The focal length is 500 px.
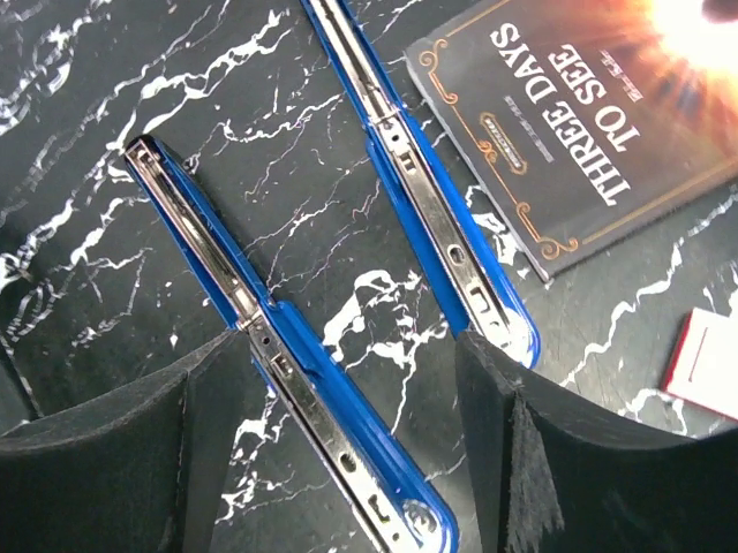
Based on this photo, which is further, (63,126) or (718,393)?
(63,126)

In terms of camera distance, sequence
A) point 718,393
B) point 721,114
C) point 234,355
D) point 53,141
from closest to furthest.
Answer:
point 234,355 < point 718,393 < point 721,114 < point 53,141

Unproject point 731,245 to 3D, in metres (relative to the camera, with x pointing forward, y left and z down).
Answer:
(0.226, -0.167, -0.014)

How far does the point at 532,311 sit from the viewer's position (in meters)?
0.243

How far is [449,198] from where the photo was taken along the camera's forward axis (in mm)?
245

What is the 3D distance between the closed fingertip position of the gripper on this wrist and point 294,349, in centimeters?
10.6

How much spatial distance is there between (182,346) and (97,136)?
17.1 cm

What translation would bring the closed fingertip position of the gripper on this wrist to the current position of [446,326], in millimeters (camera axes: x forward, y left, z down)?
(103, -45, 6)

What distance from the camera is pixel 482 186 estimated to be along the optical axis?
261mm

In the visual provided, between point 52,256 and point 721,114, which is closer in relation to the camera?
point 721,114

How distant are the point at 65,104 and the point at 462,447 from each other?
36.2cm

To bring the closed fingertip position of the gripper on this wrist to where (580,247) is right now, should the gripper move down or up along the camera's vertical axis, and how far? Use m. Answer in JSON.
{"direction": "up", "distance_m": 0.033}

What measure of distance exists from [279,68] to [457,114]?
12.7 centimetres

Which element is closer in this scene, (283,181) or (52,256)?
(283,181)

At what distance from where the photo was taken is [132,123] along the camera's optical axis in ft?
1.127

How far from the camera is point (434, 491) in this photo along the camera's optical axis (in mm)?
233

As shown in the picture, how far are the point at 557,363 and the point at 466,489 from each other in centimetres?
7.3

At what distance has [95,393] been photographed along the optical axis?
0.299 meters

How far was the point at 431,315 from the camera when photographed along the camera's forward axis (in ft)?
0.839

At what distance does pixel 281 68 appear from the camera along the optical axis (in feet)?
1.050

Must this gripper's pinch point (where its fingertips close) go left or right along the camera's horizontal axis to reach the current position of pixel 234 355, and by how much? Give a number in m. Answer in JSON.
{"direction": "left", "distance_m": 0.031}

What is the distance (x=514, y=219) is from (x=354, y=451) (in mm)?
134

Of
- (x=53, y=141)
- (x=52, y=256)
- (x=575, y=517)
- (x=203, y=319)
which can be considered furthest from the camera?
(x=53, y=141)

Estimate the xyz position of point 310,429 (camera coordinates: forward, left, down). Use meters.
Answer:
(0.234, 0.027, 0.072)

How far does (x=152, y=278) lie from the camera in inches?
12.11

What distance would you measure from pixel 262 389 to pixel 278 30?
23.0 centimetres

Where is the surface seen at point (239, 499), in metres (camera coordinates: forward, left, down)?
(0.259, 0.068, 0.116)
